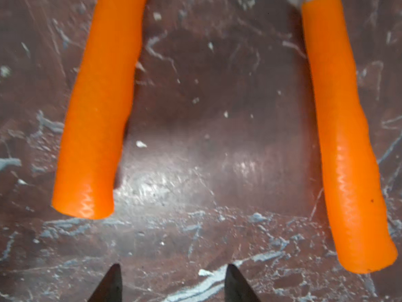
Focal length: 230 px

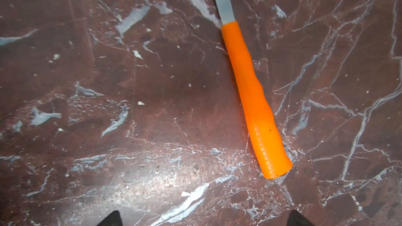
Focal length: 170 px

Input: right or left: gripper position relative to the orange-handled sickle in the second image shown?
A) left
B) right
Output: A
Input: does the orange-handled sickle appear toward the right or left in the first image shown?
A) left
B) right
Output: A
